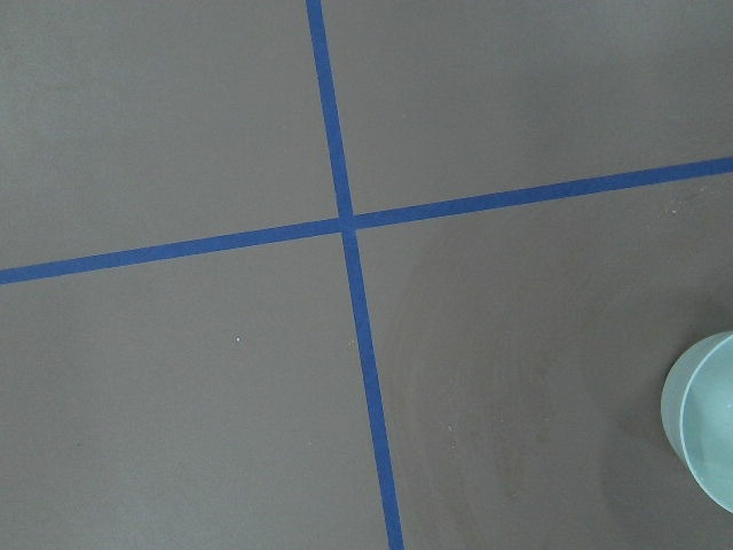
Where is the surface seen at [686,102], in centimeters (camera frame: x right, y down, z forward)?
(21.8, -11.9, 36.0)

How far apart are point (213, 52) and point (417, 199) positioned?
0.175 metres

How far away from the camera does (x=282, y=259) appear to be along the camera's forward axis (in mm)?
367

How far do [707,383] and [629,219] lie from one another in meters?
0.120

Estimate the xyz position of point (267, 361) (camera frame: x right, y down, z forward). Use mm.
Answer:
(-68, 58, 367)

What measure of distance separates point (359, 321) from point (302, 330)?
3.9 centimetres

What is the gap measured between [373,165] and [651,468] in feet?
0.914

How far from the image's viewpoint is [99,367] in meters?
0.371

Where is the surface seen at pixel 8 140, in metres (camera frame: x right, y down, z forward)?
(-0.253, -0.097, 0.374)

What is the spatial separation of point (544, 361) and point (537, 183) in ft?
0.397

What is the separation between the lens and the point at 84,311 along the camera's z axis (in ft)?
1.219

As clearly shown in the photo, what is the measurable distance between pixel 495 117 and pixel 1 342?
379 mm

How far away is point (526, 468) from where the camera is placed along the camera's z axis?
36.1 cm

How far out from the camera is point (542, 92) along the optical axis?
1.192 ft

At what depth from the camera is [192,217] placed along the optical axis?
0.369 meters

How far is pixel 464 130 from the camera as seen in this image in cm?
36.5

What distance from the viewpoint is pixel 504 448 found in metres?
0.361

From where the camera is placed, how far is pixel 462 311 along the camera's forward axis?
0.363m
